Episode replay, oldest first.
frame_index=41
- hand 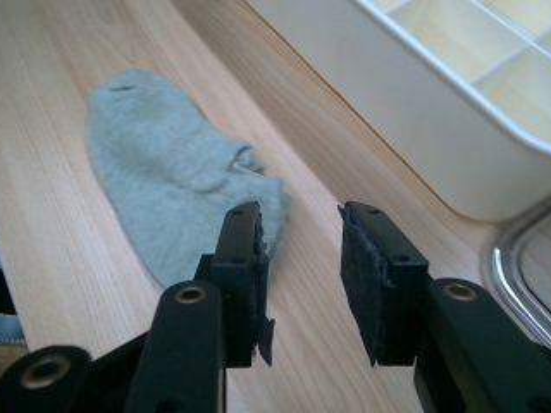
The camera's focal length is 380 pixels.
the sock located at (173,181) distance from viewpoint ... 20.4 centimeters
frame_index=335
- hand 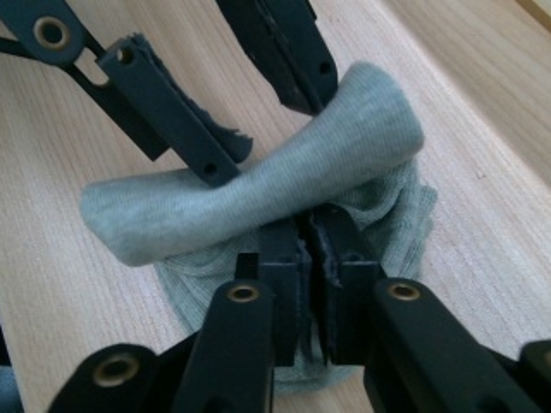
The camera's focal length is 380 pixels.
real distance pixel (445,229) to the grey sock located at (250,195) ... 7.6 centimeters
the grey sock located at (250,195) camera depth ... 7.2 centimeters
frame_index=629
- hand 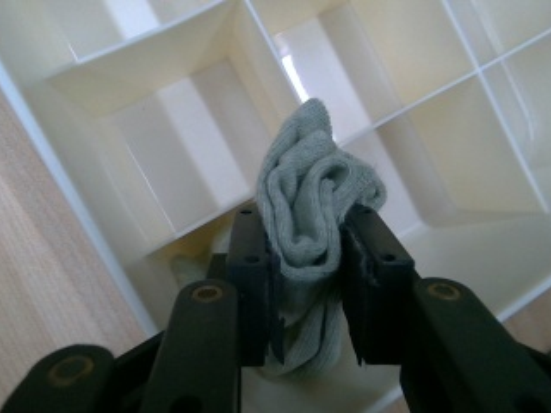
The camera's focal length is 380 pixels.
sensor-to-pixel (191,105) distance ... 15.9 centimeters
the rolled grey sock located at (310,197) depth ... 9.0 centimeters
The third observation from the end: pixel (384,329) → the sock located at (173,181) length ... 15.6 centimeters
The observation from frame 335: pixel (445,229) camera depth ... 11.9 centimeters
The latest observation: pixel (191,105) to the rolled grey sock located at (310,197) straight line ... 9.1 centimeters
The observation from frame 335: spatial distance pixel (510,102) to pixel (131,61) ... 12.7 centimeters
